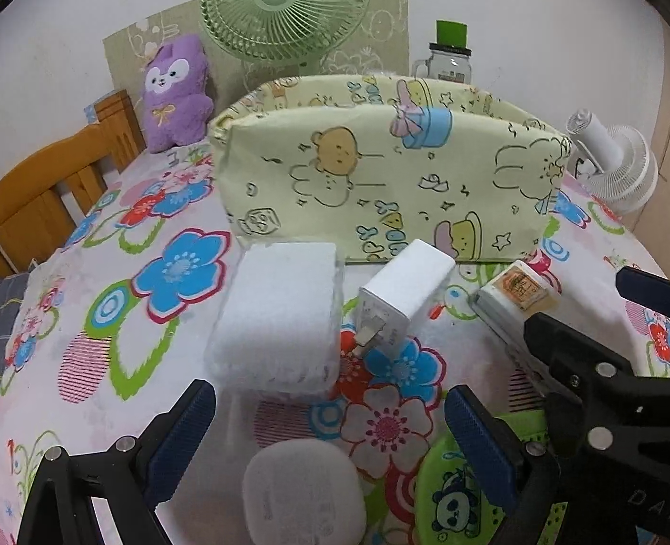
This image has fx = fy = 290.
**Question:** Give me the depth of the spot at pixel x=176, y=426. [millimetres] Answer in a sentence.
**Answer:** In this image, the depth of the spot at pixel x=176, y=426 is roughly 73mm.

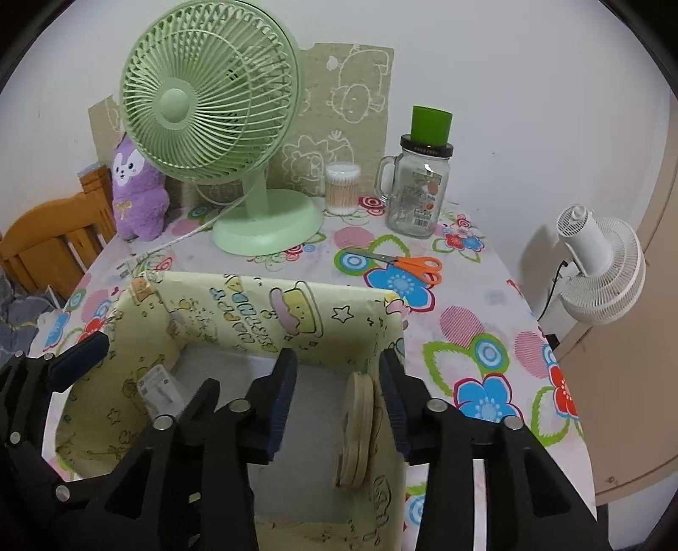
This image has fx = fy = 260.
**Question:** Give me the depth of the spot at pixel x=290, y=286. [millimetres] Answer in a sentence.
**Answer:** In this image, the depth of the spot at pixel x=290, y=286 is roughly 160mm.

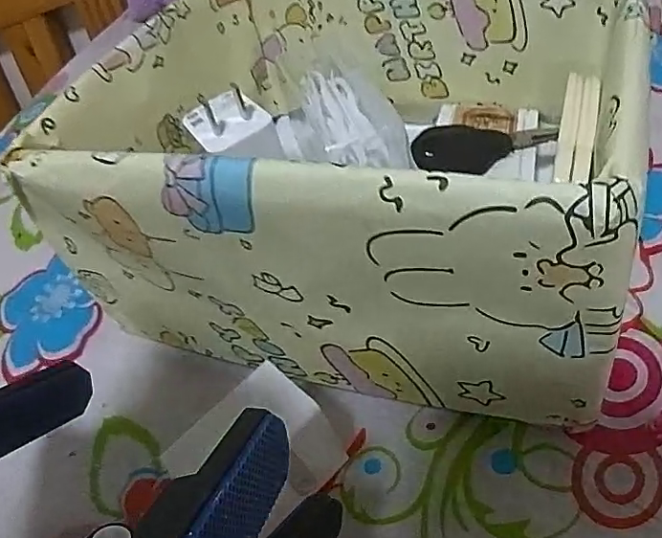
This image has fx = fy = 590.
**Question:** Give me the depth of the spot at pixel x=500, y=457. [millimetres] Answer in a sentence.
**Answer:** In this image, the depth of the spot at pixel x=500, y=457 is roughly 172mm.

